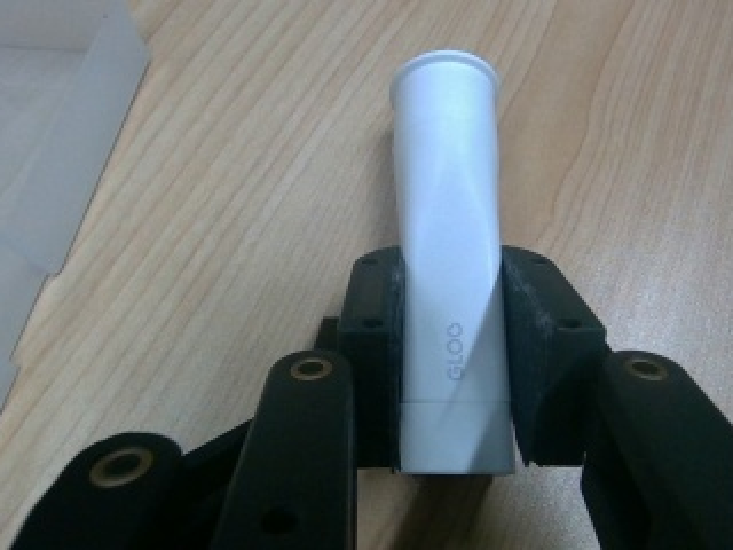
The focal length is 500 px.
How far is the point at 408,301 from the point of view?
0.301ft

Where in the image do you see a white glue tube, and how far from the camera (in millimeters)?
(450, 241), 92 millimeters

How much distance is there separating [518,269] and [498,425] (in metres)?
0.027

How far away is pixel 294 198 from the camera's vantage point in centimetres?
12.9

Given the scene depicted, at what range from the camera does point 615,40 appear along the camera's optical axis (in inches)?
5.74

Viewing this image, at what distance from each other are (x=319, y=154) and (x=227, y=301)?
0.150 feet

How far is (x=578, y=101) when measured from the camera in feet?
0.448

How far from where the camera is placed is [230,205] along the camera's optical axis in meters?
0.129

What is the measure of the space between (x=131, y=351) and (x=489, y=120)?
9.3 centimetres

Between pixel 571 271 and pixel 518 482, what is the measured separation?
0.050 metres

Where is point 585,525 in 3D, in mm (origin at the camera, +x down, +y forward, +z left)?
(49, 93, -43)

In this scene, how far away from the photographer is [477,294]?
89mm

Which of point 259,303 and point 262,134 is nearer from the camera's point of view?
point 259,303

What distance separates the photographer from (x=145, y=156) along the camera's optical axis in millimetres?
137

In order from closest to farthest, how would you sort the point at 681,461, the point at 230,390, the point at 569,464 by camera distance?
the point at 681,461 → the point at 569,464 → the point at 230,390

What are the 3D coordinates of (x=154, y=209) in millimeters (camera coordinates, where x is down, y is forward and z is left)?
(-17, 130, 53)

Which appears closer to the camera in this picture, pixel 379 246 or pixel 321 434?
pixel 321 434

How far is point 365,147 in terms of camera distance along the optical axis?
13.4 centimetres
